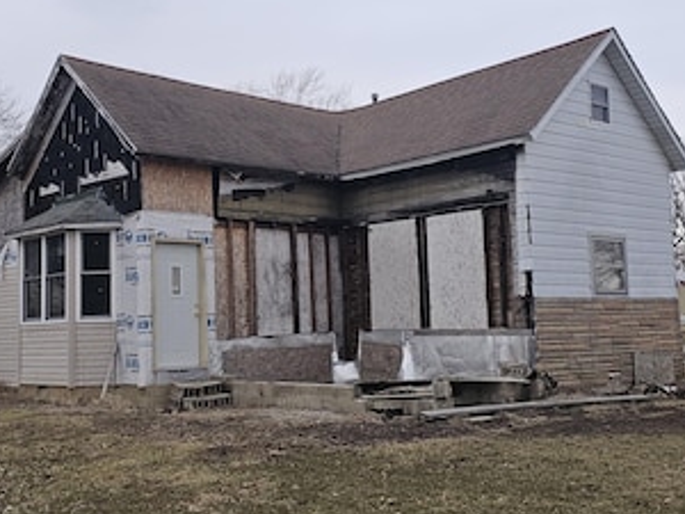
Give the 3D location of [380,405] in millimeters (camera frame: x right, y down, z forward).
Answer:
(542, 2169, 12774)

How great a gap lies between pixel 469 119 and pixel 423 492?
34.9 feet

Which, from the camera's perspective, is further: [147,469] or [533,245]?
[533,245]

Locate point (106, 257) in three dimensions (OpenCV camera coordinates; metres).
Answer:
(-4.32, 0.00, 15.72)

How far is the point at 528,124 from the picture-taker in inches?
604

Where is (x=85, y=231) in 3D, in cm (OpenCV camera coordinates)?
(-469, -46, 1570)

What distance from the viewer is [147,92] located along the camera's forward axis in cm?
1759

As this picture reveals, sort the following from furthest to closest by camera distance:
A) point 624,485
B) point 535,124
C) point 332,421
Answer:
1. point 535,124
2. point 332,421
3. point 624,485

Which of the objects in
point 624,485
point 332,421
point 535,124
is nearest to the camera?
point 624,485

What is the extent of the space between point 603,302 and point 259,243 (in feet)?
22.0

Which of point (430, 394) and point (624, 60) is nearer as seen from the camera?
point (430, 394)

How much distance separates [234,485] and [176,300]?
26.7ft

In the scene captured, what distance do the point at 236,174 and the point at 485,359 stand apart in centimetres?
593

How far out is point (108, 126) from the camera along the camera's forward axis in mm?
16171

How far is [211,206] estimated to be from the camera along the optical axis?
16.5 meters

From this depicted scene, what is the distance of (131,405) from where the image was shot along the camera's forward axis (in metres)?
14.5

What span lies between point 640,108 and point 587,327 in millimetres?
4942

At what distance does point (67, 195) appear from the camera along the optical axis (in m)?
17.1

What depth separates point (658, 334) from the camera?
1750 centimetres

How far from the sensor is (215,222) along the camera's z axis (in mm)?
16537

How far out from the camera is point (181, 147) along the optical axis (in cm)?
1603

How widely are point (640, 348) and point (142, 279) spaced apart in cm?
960

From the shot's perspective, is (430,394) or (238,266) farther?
(238,266)
